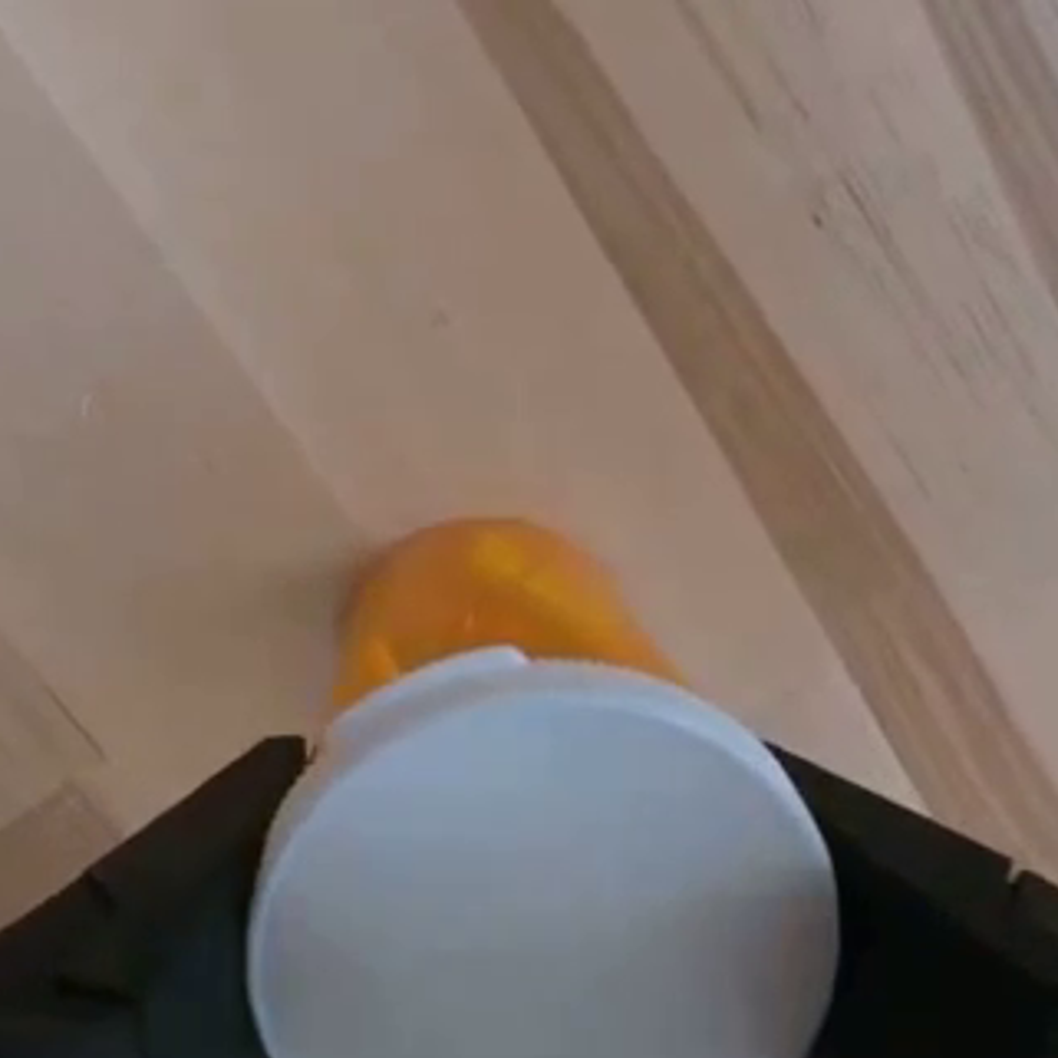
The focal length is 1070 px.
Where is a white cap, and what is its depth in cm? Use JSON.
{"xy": [548, 908], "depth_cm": 7.7}
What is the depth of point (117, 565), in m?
0.14
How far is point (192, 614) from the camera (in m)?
0.14
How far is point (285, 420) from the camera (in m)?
0.13
